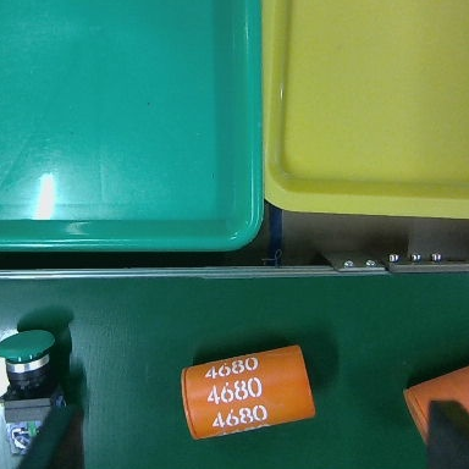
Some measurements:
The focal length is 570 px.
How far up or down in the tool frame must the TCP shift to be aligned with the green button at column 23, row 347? Down 5.8 centimeters.
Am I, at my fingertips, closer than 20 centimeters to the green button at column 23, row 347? No.
